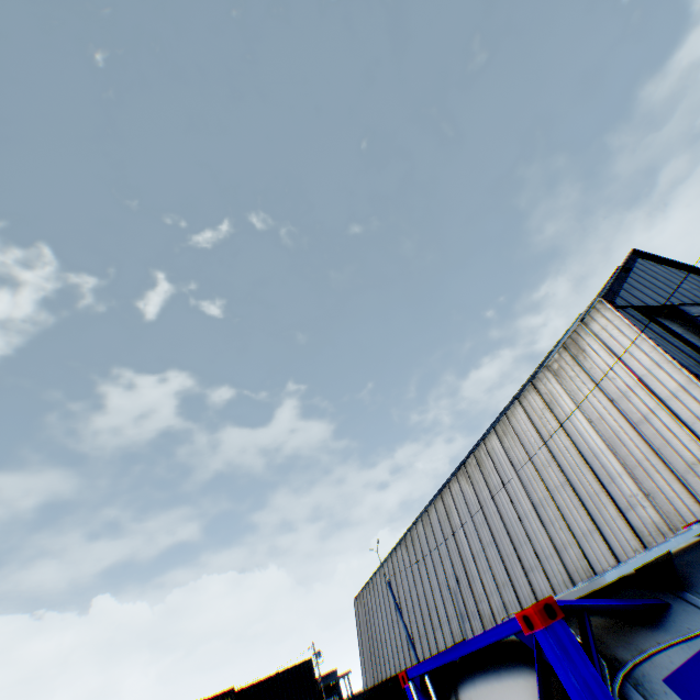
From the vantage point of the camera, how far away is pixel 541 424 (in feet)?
62.0

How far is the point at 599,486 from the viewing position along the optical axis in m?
15.3

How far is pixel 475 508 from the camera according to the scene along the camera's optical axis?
2370 cm

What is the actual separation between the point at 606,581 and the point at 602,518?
16094 millimetres

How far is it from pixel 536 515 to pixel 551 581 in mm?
2973

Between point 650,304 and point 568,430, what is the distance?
7885 millimetres

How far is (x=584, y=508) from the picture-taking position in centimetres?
1600

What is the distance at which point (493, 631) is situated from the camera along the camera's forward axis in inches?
113

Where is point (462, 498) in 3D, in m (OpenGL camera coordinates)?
(8.14, -10.70, -25.25)

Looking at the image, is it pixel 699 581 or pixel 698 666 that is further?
pixel 699 581

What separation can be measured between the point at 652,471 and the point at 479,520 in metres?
12.1

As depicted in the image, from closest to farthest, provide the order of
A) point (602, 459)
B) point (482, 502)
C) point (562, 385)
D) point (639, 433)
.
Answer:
point (639, 433), point (602, 459), point (562, 385), point (482, 502)

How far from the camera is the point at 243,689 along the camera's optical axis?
24181 millimetres

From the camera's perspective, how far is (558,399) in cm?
1795

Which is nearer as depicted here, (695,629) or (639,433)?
(695,629)

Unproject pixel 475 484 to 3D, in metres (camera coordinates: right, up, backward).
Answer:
(8.61, -9.17, -23.93)

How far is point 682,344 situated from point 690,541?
1541 cm

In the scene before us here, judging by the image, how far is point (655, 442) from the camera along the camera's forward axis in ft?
44.2

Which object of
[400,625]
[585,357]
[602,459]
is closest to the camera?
[602,459]

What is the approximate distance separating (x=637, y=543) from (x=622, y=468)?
9.11 feet

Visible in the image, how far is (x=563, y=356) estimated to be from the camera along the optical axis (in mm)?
17934

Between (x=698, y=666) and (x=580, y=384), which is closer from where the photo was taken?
(x=698, y=666)

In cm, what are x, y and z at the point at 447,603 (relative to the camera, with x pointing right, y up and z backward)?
(725, -1866, -2577)
